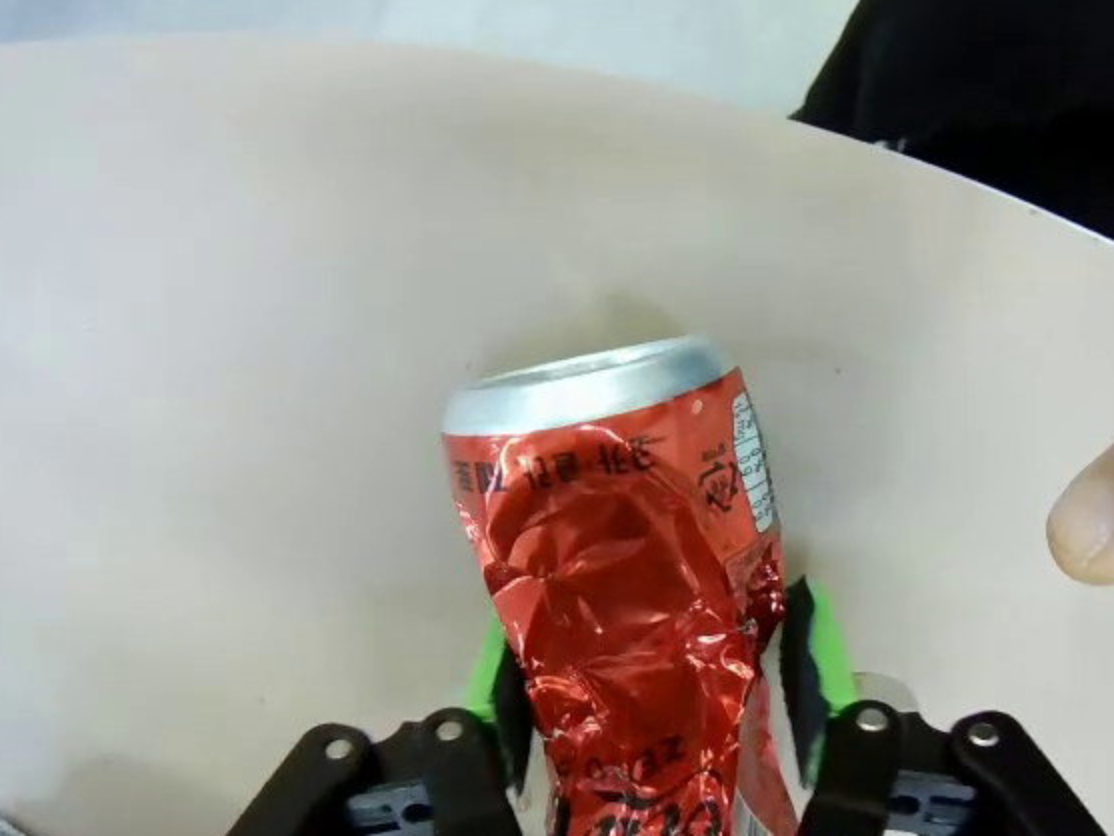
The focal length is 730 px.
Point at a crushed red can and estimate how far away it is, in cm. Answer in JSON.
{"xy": [613, 485], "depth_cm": 10.6}
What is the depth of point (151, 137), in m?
0.136
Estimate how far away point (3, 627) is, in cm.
15.9
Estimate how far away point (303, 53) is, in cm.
13.4
